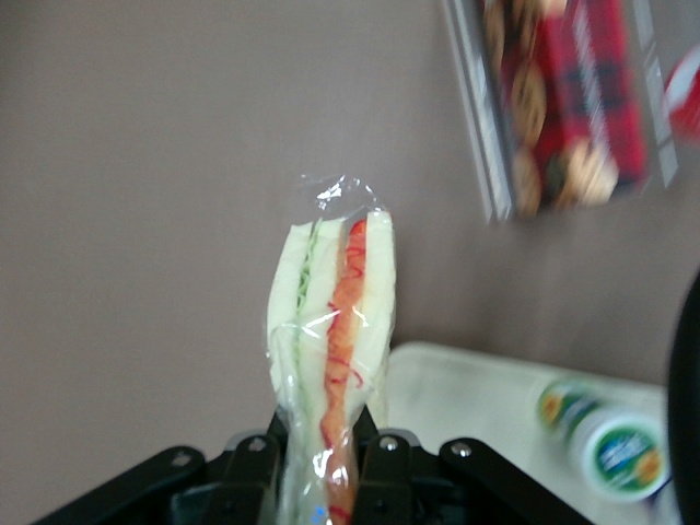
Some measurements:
In this image, the depth of the spot at pixel column 679, row 244 is roughly 33.3 cm.
The range from the camera to the spot at pixel column 462, row 269 is 34.3 cm.
From the viewpoint of this photo, the spot at pixel column 564, row 464 is 34.4 cm away.
